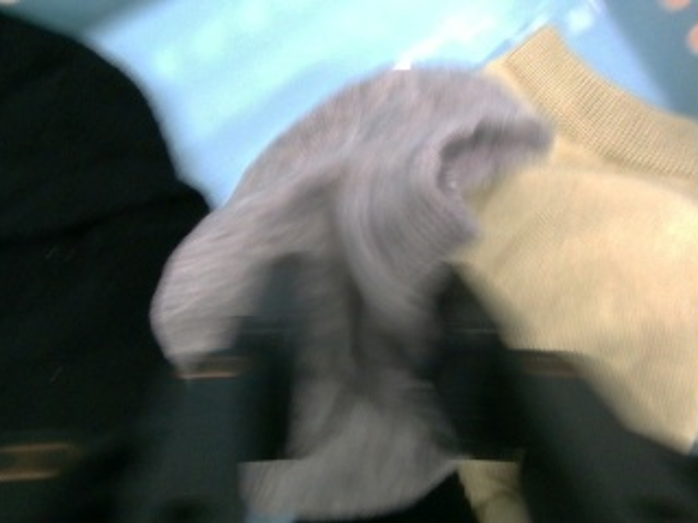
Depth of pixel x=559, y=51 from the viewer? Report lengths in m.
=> 0.145 meters, roughly.
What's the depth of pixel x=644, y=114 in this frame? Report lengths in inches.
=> Roughly 5.7 inches.
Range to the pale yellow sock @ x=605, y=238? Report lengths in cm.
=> Around 13.7 centimeters.
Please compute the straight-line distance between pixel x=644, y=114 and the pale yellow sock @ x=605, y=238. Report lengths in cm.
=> 4.1 centimeters or so.
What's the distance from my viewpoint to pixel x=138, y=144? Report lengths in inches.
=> 4.6 inches or so.
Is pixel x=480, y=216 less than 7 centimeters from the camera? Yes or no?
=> no
